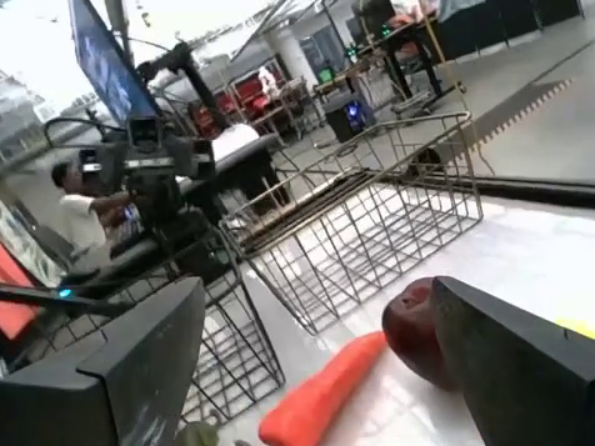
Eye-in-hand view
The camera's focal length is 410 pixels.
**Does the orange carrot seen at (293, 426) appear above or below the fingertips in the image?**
Below.

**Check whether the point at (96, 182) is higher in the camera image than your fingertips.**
Yes.

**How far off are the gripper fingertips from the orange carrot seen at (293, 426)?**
22.5 cm.

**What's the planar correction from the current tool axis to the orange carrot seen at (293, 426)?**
Left by 0.1 cm and down by 18.4 cm.

